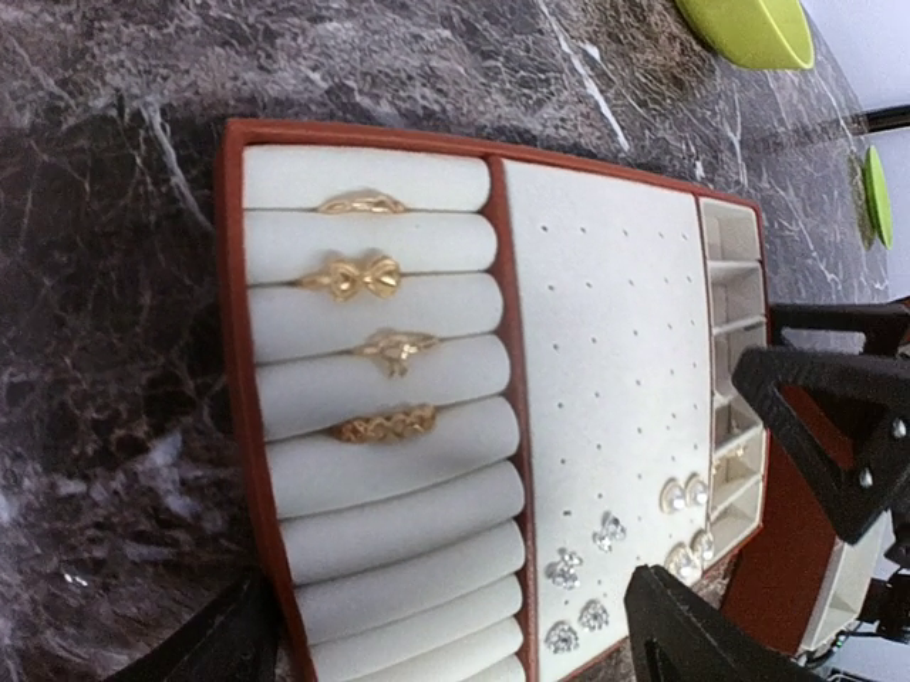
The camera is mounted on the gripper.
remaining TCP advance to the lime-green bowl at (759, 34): 5.8 inches
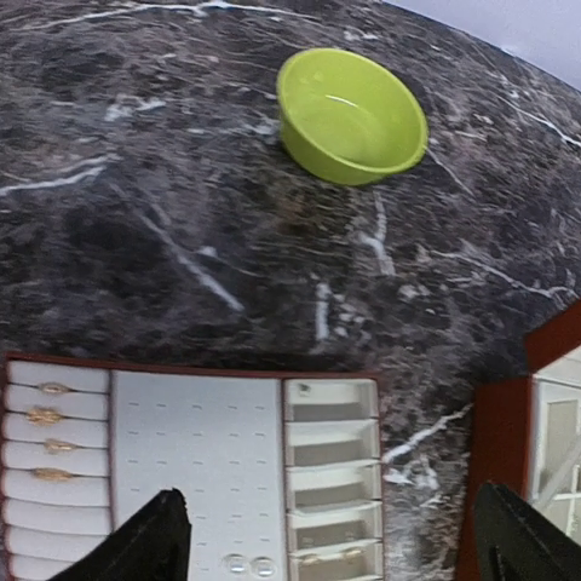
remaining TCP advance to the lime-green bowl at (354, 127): 10.9 inches
